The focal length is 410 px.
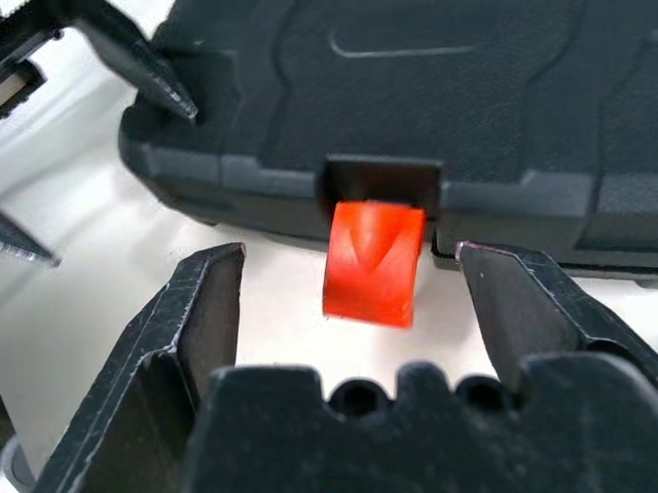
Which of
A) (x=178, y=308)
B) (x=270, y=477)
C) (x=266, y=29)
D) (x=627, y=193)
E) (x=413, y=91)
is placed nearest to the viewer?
(x=270, y=477)

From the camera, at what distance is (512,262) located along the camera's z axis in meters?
0.09

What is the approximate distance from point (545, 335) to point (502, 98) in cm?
7.9

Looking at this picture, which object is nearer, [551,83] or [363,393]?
[363,393]

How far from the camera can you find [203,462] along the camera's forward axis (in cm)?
4.7

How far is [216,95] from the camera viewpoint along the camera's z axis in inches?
6.01

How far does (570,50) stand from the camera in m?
0.12

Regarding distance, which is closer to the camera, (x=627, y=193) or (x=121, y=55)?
(x=627, y=193)

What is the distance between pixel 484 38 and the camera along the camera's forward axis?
0.429ft

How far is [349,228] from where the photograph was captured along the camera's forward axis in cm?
12.8

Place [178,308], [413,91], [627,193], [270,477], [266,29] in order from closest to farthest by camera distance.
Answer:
[270,477]
[178,308]
[627,193]
[413,91]
[266,29]

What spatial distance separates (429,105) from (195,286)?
0.09 metres

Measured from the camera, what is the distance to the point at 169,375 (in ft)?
0.20

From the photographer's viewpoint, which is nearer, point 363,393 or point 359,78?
point 363,393

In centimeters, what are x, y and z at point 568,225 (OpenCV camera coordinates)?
(6.4, -0.5, 10.6)

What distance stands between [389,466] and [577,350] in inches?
1.45

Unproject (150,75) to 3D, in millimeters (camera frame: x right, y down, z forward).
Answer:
(-63, -61, 148)

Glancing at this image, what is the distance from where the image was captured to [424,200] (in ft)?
0.41

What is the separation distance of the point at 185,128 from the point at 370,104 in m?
0.07

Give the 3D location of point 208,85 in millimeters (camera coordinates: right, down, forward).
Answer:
(-44, -61, 156)

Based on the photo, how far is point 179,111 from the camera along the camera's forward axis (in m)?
0.15

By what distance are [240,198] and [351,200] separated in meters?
0.04

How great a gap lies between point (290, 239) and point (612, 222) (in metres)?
0.11
